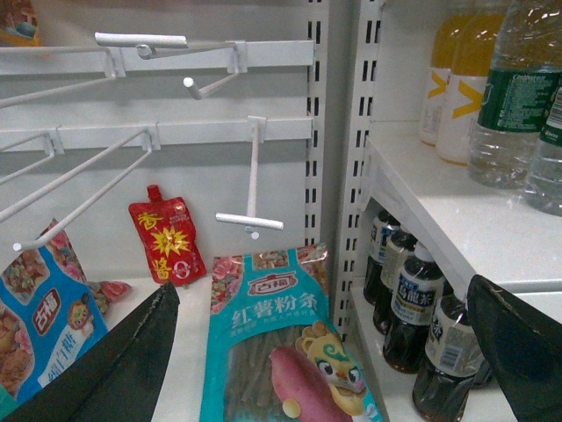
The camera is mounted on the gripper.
sideways move needed to align with the teal snack bag at pixel (51, 321)? [mm] Format: JSON Count right as positive. -> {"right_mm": -233}
How far must the arm move sideways so the gripper is aligned with the teal noodle packet at pixel (279, 365)? [mm] Format: JSON Positive means right. -> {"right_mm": -18}
Vertical misalignment, gripper frame, to the teal noodle packet at pixel (279, 365): how much and which way? [mm] Format: JSON Use signs: + is up. -> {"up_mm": -289}
What vertical correction in the tool frame aligns the tool tip with the teal snack bag at pixel (51, 321)? [mm] Format: JSON Use signs: + is up. -> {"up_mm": -181}
